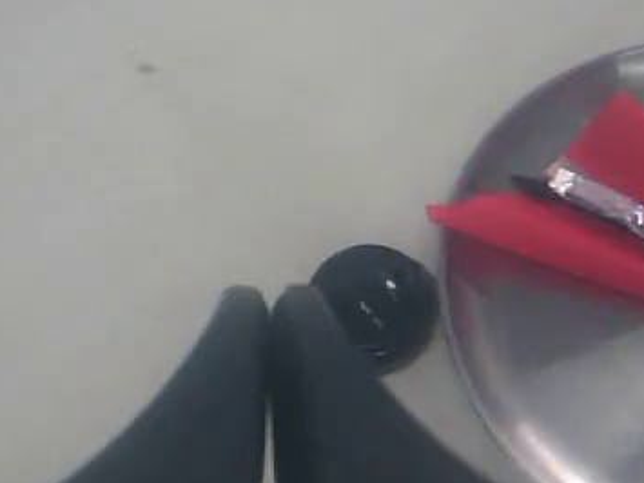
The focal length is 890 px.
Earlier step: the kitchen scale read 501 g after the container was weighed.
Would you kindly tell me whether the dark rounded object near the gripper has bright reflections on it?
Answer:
Yes, bright reflections can be seen on it.
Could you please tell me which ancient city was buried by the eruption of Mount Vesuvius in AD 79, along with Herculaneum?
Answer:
Pompeii was buried by that eruption, along with Herculaneum.
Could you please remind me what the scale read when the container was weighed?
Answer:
The scale read 501 g.
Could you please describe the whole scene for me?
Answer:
A dark, shiny, rounded object sits on a pale surface, just beyond the tips of two dark gripper fingers. To its right is a round silver metal plate, partly out of view. On the plate are some red material and a slim, shiny silvery item with a dark tip.
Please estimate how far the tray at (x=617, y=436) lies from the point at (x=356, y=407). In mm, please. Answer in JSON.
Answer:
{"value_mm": 362}
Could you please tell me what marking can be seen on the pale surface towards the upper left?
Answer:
There is a small dark smudge or spot on it.
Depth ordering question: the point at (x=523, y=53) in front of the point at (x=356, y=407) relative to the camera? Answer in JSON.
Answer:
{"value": false}
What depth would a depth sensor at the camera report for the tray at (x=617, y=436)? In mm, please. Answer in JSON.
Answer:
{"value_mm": 419}
